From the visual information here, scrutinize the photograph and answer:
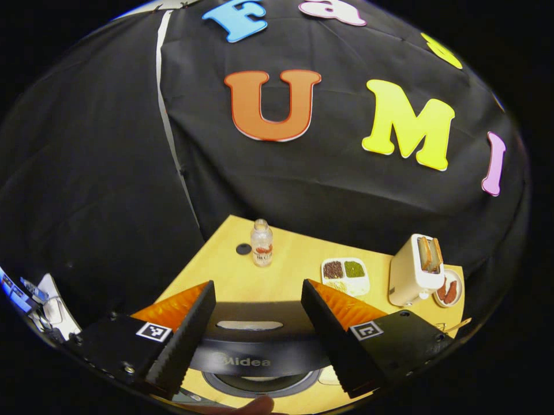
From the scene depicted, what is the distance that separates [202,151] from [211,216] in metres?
0.405

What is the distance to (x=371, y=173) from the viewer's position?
52.6 cm

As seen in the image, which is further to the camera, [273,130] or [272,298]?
[273,130]

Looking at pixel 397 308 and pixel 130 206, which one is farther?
pixel 130 206

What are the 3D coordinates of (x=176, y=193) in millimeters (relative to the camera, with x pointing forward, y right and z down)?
(787, -476, -74)

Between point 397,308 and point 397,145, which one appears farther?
point 397,145

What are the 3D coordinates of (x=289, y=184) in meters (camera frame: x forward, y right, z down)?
(0.627, 0.045, -0.088)

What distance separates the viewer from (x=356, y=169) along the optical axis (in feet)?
1.761

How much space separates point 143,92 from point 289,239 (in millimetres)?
834

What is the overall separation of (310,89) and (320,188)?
0.365 metres

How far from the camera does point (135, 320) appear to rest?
5.8cm

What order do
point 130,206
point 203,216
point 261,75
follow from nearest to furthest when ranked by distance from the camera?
point 261,75 → point 130,206 → point 203,216

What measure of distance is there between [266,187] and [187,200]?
0.462 meters

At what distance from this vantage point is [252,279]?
0.458 meters

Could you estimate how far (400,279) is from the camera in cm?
37.2

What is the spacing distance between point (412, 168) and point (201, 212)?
3.199ft

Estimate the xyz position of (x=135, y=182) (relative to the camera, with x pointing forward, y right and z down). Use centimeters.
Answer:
(57.7, -56.3, -11.7)

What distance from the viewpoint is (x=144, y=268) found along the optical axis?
0.725m

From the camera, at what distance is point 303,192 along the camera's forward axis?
0.626 meters

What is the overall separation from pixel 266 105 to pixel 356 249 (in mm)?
600

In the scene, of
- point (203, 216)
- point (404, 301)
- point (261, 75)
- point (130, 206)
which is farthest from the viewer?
point (203, 216)

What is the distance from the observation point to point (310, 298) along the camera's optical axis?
0.422 feet

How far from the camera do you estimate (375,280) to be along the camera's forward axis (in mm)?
450
